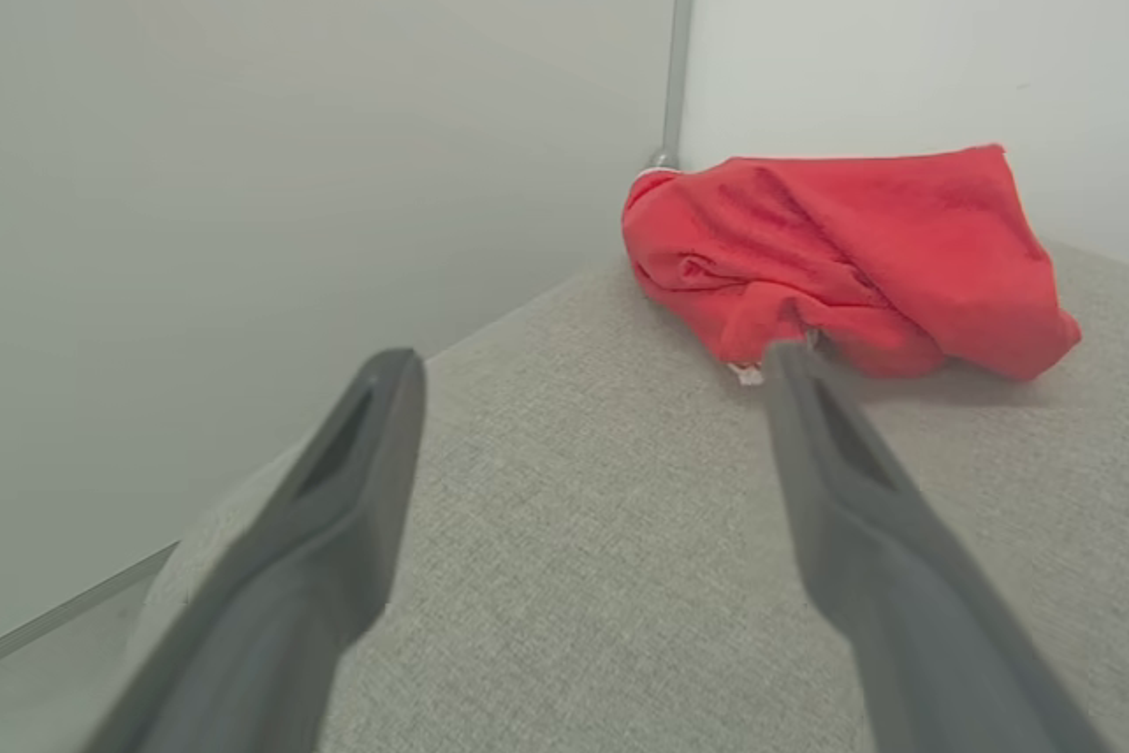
How big is the garment seen at (859, 259) along its longest side (cm)? Digits only. Answer: 16.8
From this vantage point, how far off is the garment seen at (859, 259) (cm)? Digits only. Answer: 33.2
